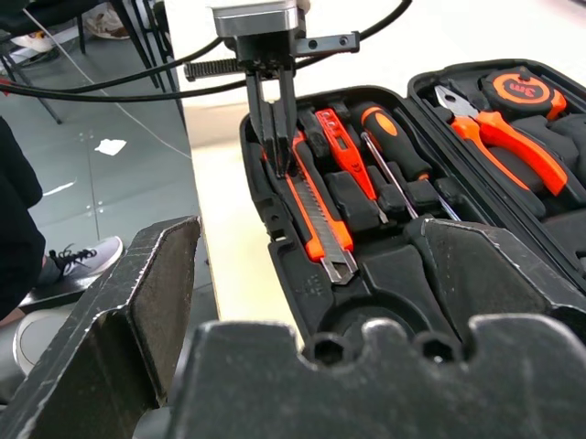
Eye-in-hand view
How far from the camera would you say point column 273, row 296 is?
22.3 cm
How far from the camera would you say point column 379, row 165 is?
26.9 cm
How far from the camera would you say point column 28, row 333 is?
36.0 cm
